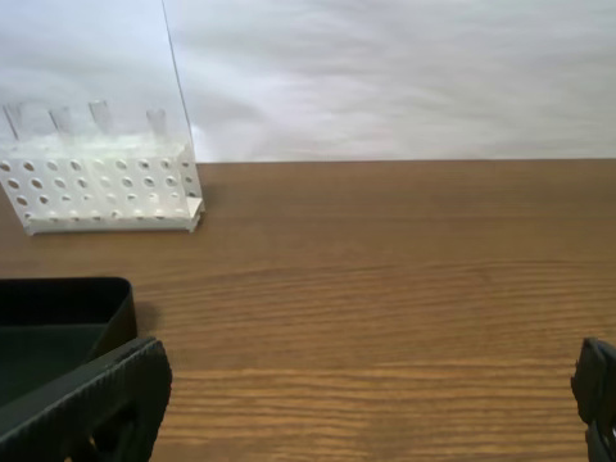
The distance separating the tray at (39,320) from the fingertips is 0.35 m.
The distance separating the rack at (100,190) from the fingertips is 0.44 m.
